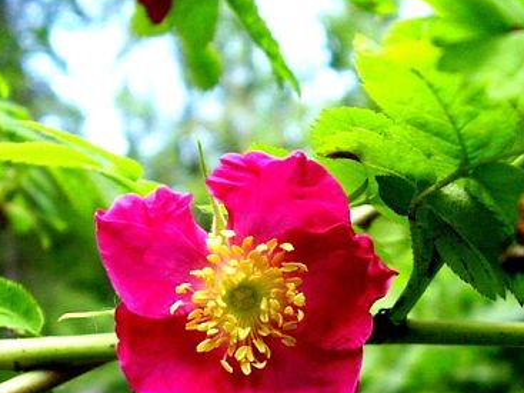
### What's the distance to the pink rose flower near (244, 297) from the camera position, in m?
about 0.181 meters

